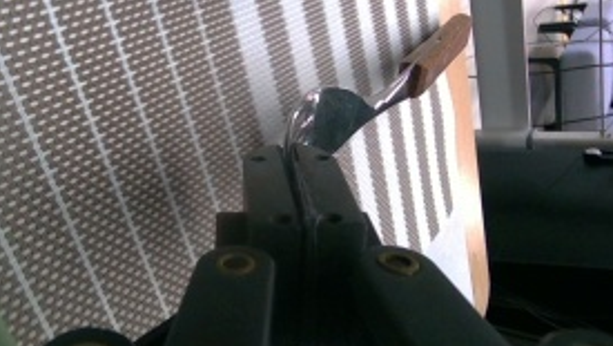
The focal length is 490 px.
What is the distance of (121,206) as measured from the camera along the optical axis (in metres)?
0.102

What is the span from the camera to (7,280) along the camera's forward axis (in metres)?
0.083

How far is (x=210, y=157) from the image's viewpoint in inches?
4.80

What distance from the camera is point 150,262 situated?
0.358ft

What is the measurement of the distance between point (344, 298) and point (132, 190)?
5.2 centimetres

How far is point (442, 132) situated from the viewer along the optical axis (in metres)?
0.253

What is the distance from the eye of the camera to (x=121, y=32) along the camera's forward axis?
97 mm

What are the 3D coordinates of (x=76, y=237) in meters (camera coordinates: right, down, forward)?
(-0.047, 0.013, 0.094)

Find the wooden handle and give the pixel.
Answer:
[438,52]

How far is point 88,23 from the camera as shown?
91mm

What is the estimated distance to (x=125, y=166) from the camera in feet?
0.333

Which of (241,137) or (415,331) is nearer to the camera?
(415,331)

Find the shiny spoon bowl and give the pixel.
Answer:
(333, 119)

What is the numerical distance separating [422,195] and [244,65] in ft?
0.438

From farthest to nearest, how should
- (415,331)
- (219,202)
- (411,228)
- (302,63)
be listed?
(411,228) → (302,63) → (219,202) → (415,331)

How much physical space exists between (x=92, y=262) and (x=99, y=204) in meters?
0.012

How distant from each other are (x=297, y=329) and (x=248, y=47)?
0.256 ft

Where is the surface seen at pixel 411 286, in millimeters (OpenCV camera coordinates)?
(14, 15, 68)

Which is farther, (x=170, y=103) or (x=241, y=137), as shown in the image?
(x=241, y=137)
